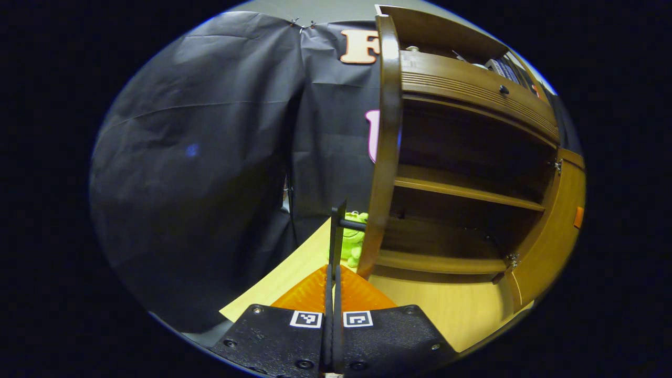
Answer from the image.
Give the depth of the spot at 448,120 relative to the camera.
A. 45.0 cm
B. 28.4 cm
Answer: A. 45.0 cm
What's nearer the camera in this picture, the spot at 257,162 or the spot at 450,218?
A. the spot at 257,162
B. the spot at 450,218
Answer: A. the spot at 257,162
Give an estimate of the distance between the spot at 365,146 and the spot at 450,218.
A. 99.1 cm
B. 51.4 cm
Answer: B. 51.4 cm
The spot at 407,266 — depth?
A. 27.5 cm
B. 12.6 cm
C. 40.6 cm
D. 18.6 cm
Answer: C. 40.6 cm
